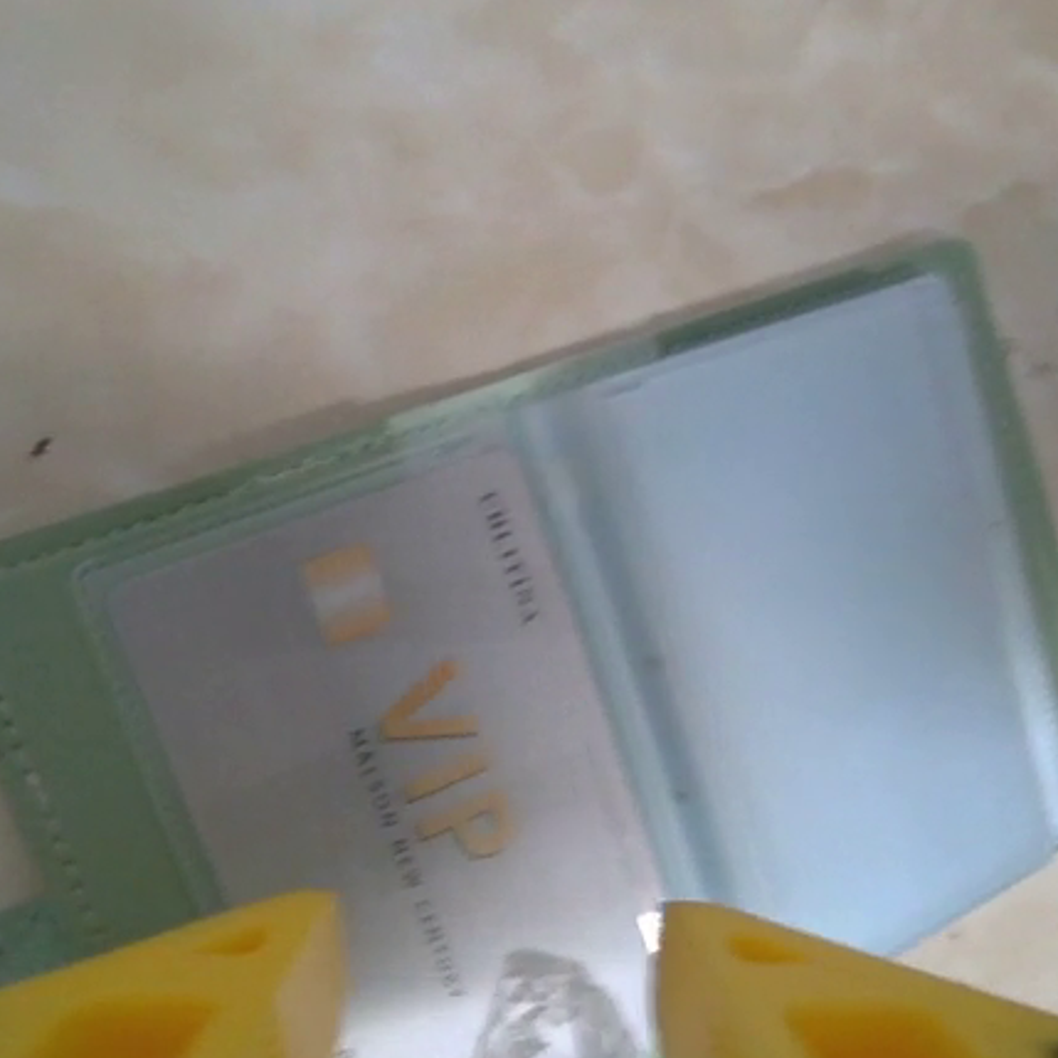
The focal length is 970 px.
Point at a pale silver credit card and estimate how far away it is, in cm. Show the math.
Location: (363, 674)
Opposite edges: (223, 890), (614, 753)
Size in the image = √((614 - 223)² + (890 - 753)²) = 414 px
True size ≈ 5.4 cm
Depth = focal length · true size / size in the image = 970 · 5.4 / 414 = 12.7 cm
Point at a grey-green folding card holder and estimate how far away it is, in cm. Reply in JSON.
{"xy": [686, 607], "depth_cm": 13.6}
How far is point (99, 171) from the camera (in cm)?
11.7
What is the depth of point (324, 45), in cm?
12.6
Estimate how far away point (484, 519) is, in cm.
12.7
